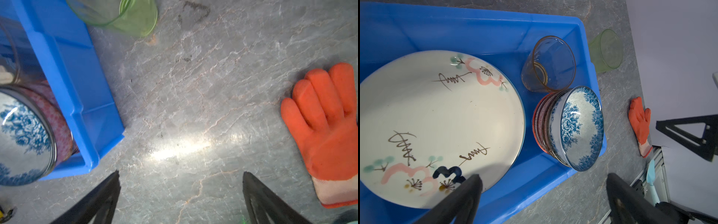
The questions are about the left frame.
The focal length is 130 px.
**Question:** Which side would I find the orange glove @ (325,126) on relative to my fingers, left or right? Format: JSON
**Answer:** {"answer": "right"}

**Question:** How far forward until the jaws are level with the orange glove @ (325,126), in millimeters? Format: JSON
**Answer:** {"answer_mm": 85}

